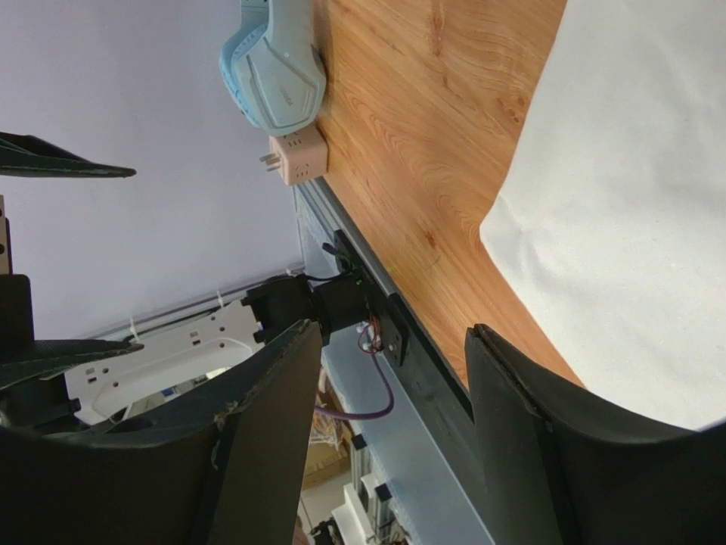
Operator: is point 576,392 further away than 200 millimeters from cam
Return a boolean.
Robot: false
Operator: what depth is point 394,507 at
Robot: About 910 millimeters.
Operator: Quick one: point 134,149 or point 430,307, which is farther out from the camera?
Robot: Point 134,149 is deeper.
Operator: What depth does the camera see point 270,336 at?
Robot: Roughly 551 millimeters from the viewpoint.
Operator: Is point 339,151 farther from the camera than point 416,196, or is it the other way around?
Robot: Point 339,151 is further away.
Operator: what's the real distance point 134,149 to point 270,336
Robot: Close to 362 millimeters.
